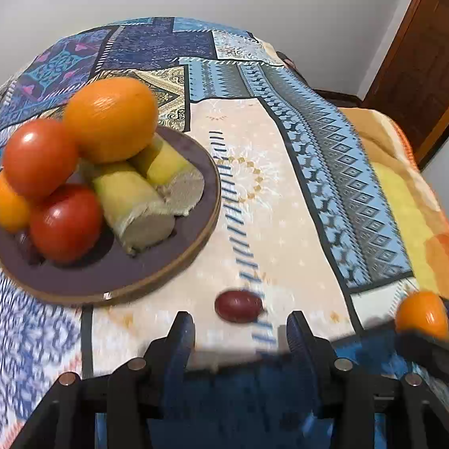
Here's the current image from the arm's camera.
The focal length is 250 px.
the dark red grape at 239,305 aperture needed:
2.8 cm.
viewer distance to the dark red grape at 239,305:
13.5 cm.
